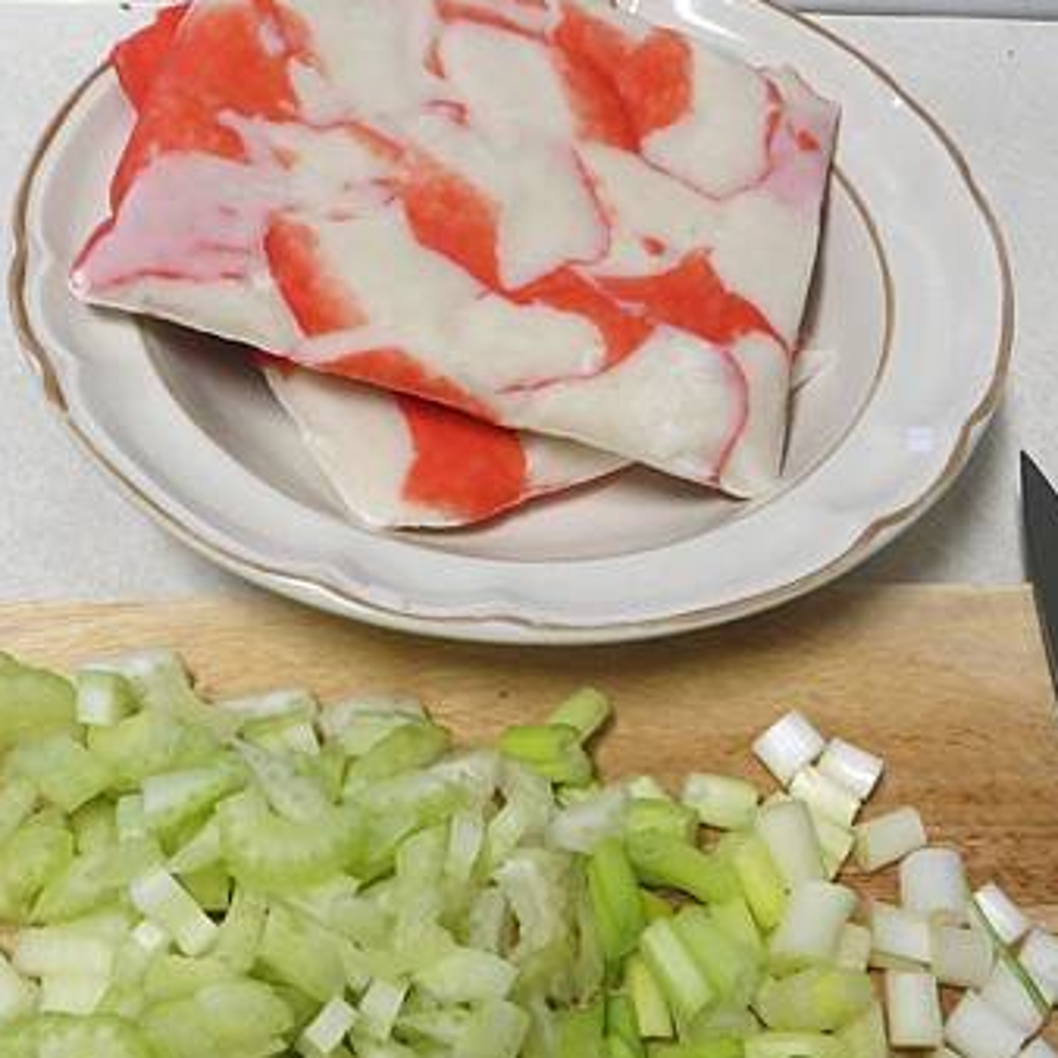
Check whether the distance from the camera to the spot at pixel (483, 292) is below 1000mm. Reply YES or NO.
YES
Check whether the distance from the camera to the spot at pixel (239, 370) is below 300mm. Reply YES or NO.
NO
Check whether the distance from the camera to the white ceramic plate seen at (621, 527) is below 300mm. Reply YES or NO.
NO
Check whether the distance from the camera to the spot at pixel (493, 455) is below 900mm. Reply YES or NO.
YES
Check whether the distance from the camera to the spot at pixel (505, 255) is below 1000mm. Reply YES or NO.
YES
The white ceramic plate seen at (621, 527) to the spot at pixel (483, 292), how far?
6.7cm
